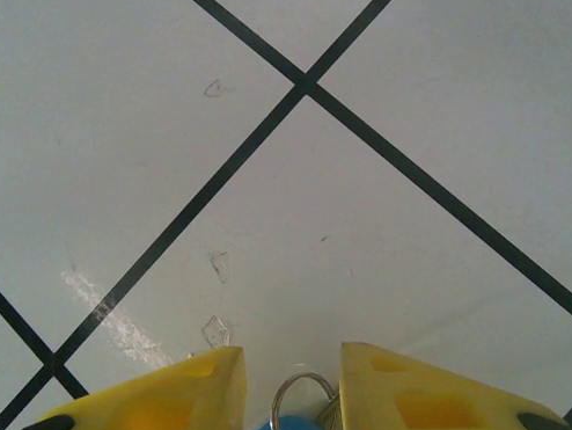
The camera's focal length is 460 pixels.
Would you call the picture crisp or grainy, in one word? Grainy
Can you measure the white tiled floor at [433, 56] to the spot at pixel [24, 407], in cm? Return JSON. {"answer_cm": 14.2}
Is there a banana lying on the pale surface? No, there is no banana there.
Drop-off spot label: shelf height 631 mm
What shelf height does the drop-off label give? 631 mm
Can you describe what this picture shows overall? The camera looks down at a pale, glossy surface crossed by dark diagonal lines, with some scuffs and small outlined marks on it. Two yellow gripper fingers reach in from the bottom edge, with a metal ring and a bit of something blue between them.
At what distance from the camera does the white tiled floor at [433, 56] appear, in cm? Return JSON. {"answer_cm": 11.7}
